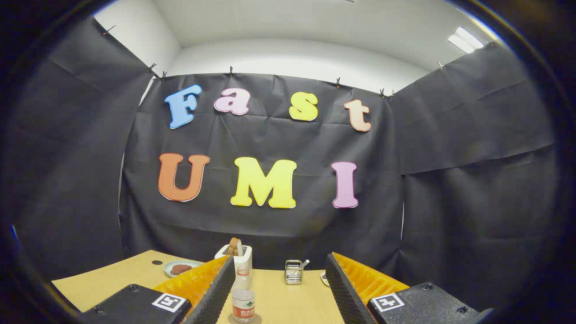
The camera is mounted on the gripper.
Between the small metal rack near (x=293, y=272) and the round brown coaster near (x=257, y=321), the one lying at greater depth is the small metal rack.
Between the white toaster-like box near (x=245, y=258) and pixel (x=345, y=119), the one lying at greater depth is pixel (x=345, y=119).
Between the plate near (x=180, y=268) and pixel (x=273, y=81), the one lying at greater depth is pixel (x=273, y=81).
Between pixel (x=147, y=71) and pixel (x=285, y=219), the one lying at greater depth is pixel (x=147, y=71).
Between pixel (x=378, y=298) and pixel (x=374, y=156), the one lying at greater depth is pixel (x=374, y=156).
Along the camera's viewing axis, pixel (x=267, y=64) is 149 cm out.
The distance from the plate near (x=180, y=268) to the small metal rack near (x=293, y=272) is 48 cm.
